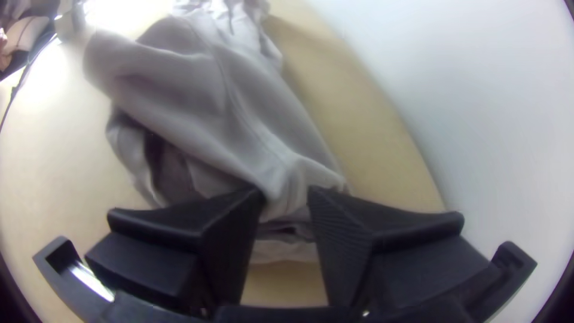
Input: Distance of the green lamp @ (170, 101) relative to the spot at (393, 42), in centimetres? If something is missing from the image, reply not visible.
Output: not visible
Input: am i right that the spot at (220, 127) is further from camera than the spot at (307, 59)
Answer yes or no.
Output: no
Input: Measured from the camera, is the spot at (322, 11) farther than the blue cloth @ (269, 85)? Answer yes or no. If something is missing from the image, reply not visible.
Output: not visible
Input: Point to a grey cloth. If something is missing from the image, reply not visible.
Output: (240, 126)
Input: How far is it from the spot at (280, 88) over to the spot at (320, 288), in centimetres?
Output: 17.7
